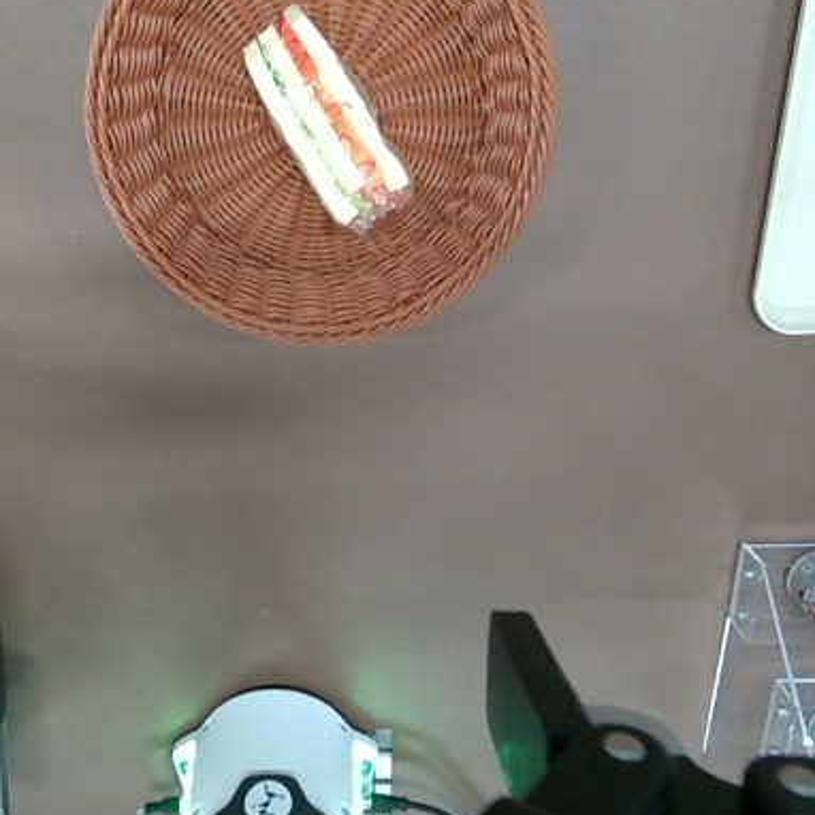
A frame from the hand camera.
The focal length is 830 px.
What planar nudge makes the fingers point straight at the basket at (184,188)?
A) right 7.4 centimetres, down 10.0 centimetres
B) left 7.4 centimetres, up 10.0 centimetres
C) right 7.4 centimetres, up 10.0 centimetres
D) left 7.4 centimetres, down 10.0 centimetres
B) left 7.4 centimetres, up 10.0 centimetres
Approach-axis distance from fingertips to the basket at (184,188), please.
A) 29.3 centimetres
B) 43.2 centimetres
B) 43.2 centimetres
